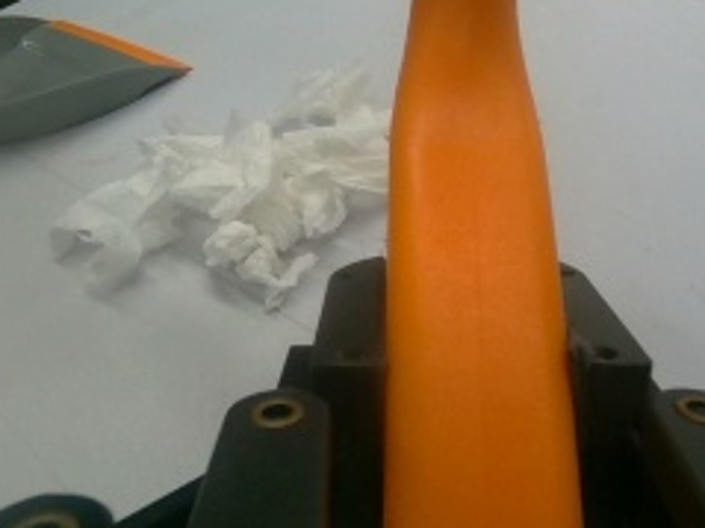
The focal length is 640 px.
[request] What's the depth of the point at (435, 261) in this frame? Tell me briefly.
[reply] Approximately 8 centimetres.
[request] What's the distance between the point at (582, 266) and the point at (370, 128)? Tell me briefly.
[reply] I'd say 12 centimetres.
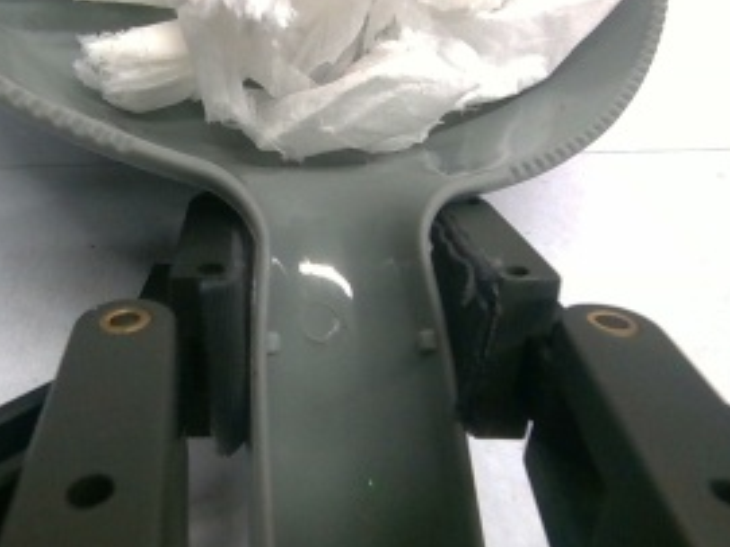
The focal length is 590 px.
[request] What's the depth of the point at (677, 322) in this frame? Tell me briefly.
[reply] Approximately 15 centimetres.
[request] What's the distance between the point at (192, 230) and the point at (677, 322)? Tell me briefly.
[reply] I'd say 12 centimetres.
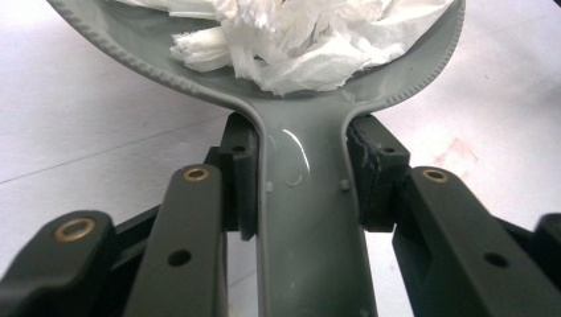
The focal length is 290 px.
[request] What's the depth of the point at (482, 143) in this frame? Tell me briefly.
[reply] Approximately 25 centimetres.
[request] What's the distance between the point at (53, 82) and the point at (420, 217)? Tell me briefly.
[reply] I'd say 19 centimetres.
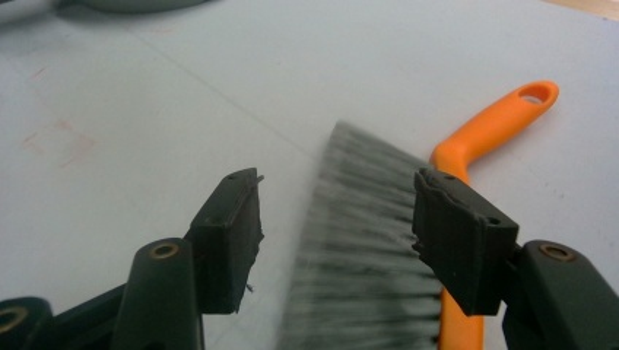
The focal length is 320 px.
[request] What's the depth of the point at (91, 239) in this frame? Tell me briefly.
[reply] Approximately 16 centimetres.
[request] What's the distance between the point at (437, 172) and the point at (279, 64)? Tell me briefly.
[reply] I'd say 19 centimetres.
